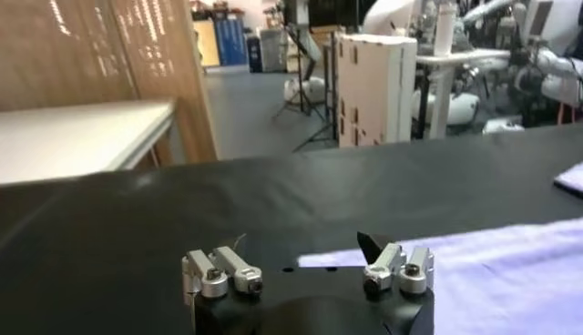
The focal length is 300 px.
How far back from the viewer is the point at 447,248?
233 millimetres

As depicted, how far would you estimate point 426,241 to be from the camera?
243 mm
